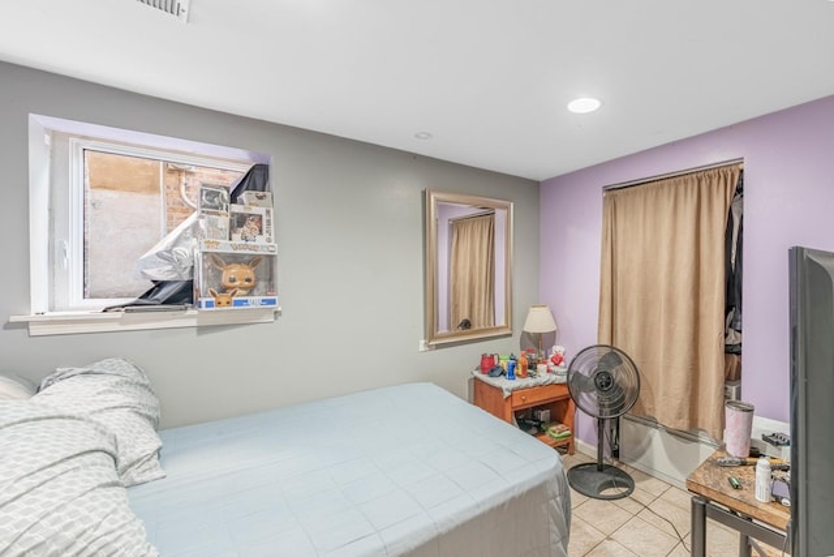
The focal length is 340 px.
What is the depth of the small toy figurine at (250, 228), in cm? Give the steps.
Endpoints: (252, 215), (251, 241)
Actual span: about 14.9 cm
Span in pixels = sqrt((252 - 251)^2 + (241 - 215)^2) = 26 px
Distance = focal length * actual span / span in pixels = 340 * 14.9 / 26 = 194.8 cm
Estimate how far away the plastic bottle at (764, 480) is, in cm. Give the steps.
Endpoints: (762, 457), (763, 503)
Actual span: about 17.6 cm
Span in pixels = sqrt((763 - 762)^2 + (503 - 457)^2) = 46 px
Distance = focal length * actual span / span in pixels = 340 * 17.6 / 46 = 130.1 cm
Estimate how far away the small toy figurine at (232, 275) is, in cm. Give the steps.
Endpoints: (209, 258), (261, 258)
Actual span: about 29.6 cm
Span in pixels = 261 - 209 = 52 px
Distance = focal length * actual span / span in pixels = 340 * 29.6 / 52 = 193.5 cm
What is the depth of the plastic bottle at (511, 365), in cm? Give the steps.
Endpoints: (511, 354), (511, 380)
Actual span: about 19.8 cm
Span in pixels = 380 - 354 = 26 px
Distance = focal length * actual span / span in pixels = 340 * 19.8 / 26 = 258.9 cm
